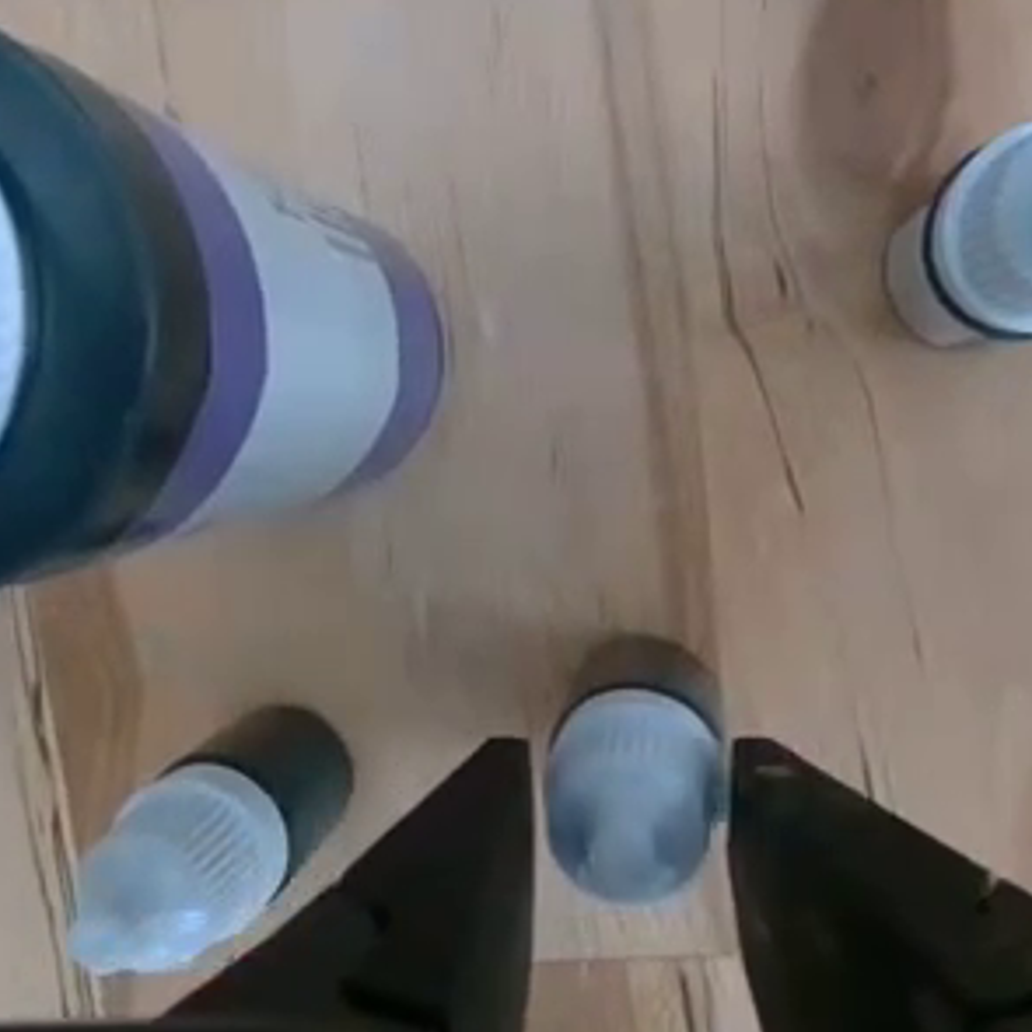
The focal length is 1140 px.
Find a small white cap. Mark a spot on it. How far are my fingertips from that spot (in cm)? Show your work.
Where the fingertips would meet: pixel (642, 778), depth ≈ 10.9 cm
Small white cap: pixel (634, 764), depth ≈ 10.4 cm
Forward = object depth − fingertip depth = 10.4 − 10.9 = -0.5 cm
Right of the fingertips ≈ -0.1 cm
Down from the fingertips ≈ -0.2 cm
Distance = √(forward² + right² + down²) = √((-0.5)² + (-0.1)² + (-0.2)²) = 0.5 cm
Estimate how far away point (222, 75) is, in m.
0.133
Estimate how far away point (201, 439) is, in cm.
7.2
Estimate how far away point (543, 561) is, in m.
0.138
